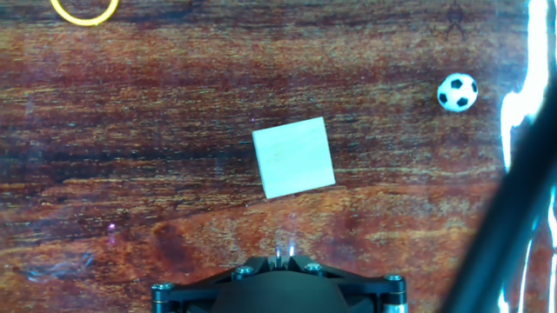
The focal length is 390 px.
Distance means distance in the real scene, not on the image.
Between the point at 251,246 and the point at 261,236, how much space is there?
0.014m

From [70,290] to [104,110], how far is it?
177 mm

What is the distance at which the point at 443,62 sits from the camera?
0.402m

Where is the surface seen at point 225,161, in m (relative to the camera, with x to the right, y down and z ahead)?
(-0.055, -0.001, 0.387)

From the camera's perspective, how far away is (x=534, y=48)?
41.0 centimetres

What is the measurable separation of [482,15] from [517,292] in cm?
29.7

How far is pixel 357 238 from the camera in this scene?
0.407m

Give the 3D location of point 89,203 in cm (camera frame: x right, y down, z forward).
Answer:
(-18.4, 3.9, 37.8)

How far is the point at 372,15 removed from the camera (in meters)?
0.391

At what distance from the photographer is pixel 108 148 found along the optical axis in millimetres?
376

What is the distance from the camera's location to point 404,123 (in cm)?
40.3

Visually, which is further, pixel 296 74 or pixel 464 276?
pixel 464 276

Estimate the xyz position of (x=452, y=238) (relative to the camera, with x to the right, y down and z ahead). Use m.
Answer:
(0.181, 0.081, 0.417)

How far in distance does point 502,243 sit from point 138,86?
40.7cm

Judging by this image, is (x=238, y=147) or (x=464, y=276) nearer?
(x=238, y=147)

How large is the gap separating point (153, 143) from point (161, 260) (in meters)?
0.116

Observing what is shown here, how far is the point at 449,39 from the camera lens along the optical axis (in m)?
0.401

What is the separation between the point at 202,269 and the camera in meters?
0.392

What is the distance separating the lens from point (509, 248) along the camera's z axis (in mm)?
423

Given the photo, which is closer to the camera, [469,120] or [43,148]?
[43,148]

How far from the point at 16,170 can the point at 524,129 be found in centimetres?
50.9
